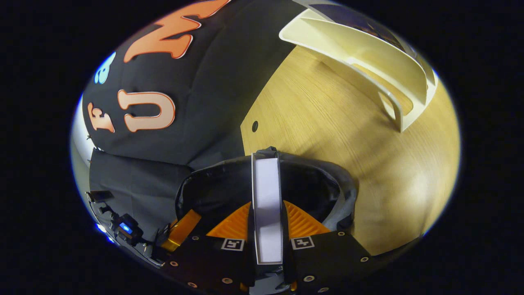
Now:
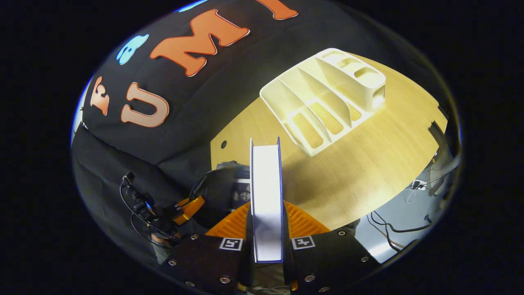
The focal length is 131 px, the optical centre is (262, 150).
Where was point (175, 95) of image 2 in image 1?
[173, 84]
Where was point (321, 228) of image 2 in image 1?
on the gripper
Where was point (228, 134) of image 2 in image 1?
[258, 112]
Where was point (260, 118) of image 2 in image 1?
[296, 82]
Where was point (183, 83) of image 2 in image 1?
[176, 68]
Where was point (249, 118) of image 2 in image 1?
[279, 85]
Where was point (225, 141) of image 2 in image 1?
[256, 121]
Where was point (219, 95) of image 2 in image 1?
[228, 66]
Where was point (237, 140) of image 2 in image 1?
[269, 118]
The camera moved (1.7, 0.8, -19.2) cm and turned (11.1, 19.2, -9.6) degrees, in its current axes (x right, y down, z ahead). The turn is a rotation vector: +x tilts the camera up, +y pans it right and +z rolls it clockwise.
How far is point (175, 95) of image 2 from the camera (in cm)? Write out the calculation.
In image 1: (173, 84)
Lens distortion: too large to triangulate
Estimated depth: about 48.7 cm
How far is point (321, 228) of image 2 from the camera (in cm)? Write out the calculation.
In image 1: it moves with the camera, so can't triangulate
Estimated depth: about 7.8 cm
